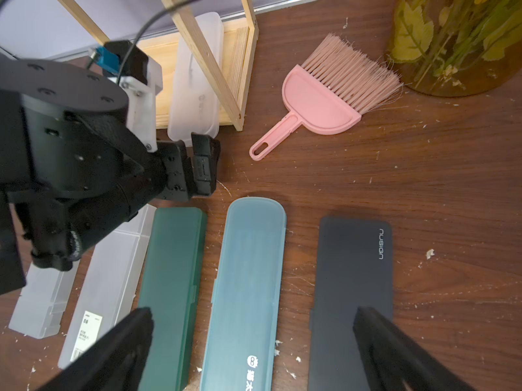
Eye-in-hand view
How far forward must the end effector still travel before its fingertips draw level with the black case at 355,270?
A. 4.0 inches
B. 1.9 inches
A
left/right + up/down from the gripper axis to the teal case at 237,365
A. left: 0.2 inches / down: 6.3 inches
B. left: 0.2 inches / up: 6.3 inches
A
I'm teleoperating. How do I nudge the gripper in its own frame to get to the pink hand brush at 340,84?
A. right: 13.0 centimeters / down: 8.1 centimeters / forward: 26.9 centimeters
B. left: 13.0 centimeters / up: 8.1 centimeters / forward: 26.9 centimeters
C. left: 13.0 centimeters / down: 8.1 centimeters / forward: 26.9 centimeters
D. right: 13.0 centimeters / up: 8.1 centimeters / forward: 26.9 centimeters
D
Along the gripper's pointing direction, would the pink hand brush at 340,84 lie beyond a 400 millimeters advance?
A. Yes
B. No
B
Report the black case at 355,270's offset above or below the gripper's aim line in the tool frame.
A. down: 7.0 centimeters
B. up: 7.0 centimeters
A
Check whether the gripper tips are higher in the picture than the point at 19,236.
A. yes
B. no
B
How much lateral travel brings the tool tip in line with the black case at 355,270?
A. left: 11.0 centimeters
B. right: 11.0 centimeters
B
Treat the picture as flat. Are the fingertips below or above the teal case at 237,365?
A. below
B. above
B
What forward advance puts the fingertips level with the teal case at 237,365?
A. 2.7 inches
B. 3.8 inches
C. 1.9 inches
A
